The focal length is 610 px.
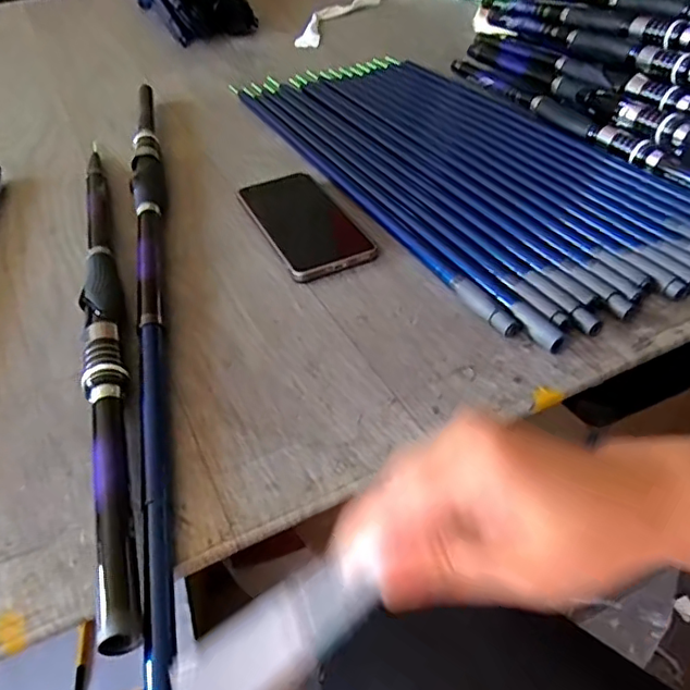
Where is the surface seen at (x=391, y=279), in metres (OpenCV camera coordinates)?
(0.037, -0.052, 0.485)

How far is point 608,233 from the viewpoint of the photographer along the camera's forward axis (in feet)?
1.633

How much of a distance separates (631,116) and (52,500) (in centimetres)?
59.9

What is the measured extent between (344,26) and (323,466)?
0.908 meters

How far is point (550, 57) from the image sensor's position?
2.429 ft

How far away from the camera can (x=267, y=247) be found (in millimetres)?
529

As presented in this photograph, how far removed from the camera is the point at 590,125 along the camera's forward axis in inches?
24.87

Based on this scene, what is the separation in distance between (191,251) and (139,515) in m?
0.275

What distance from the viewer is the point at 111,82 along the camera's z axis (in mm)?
898

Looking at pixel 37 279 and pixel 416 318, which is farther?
pixel 37 279

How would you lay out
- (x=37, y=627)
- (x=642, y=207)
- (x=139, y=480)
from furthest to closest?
(x=642, y=207) > (x=139, y=480) > (x=37, y=627)

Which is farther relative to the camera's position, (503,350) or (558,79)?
(558,79)

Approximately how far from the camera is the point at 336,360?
41.7 centimetres

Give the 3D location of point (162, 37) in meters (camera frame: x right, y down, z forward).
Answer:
(-0.312, -0.527, 1.045)

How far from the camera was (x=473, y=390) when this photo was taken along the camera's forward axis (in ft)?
1.270

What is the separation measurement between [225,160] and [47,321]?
28.8cm

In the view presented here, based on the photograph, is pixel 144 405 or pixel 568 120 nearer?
pixel 144 405

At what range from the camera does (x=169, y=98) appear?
83.3 cm

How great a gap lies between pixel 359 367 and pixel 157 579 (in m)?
0.182

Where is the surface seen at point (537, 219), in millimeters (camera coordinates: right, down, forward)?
(163, -107, 519)

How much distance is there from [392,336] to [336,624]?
0.813ft

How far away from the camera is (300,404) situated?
38.9cm

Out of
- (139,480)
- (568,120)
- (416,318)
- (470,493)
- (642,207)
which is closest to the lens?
(470,493)
